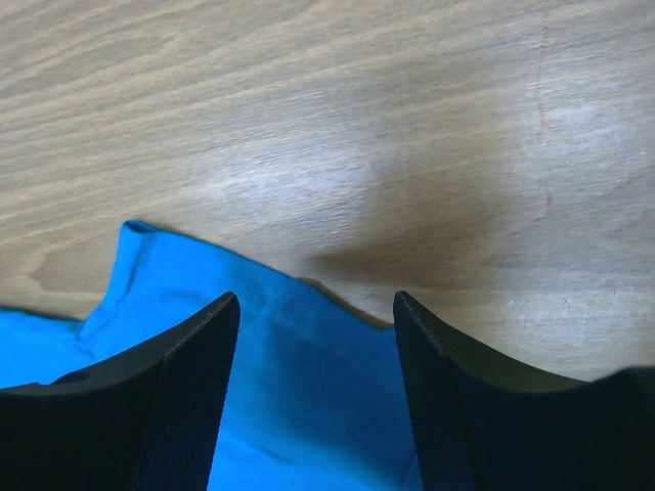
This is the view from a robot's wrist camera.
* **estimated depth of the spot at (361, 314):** 171 millimetres
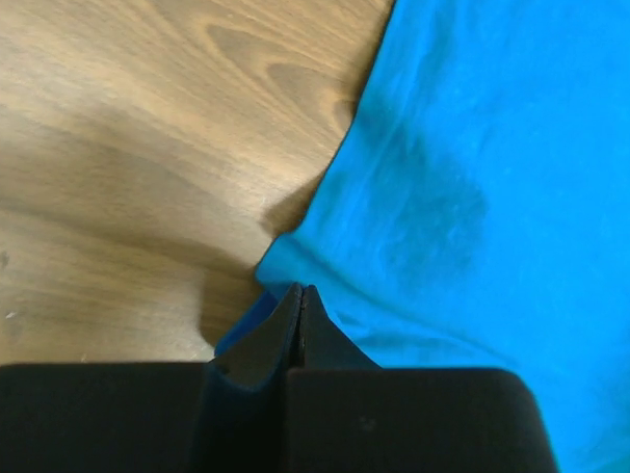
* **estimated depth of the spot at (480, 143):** 235 millimetres
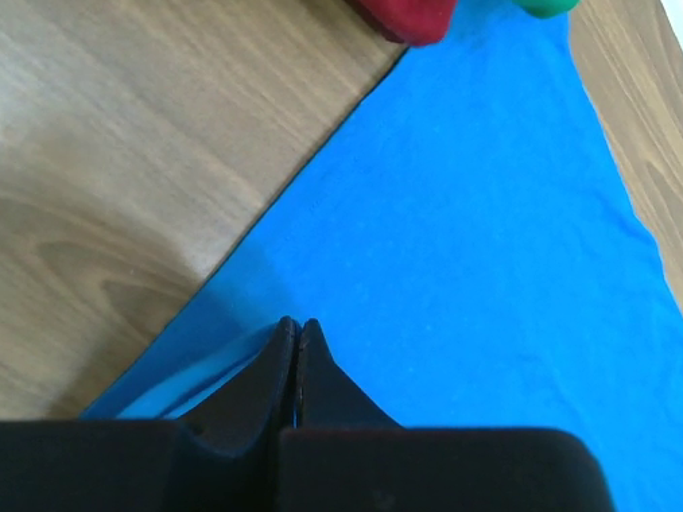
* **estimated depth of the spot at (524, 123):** 275 millimetres
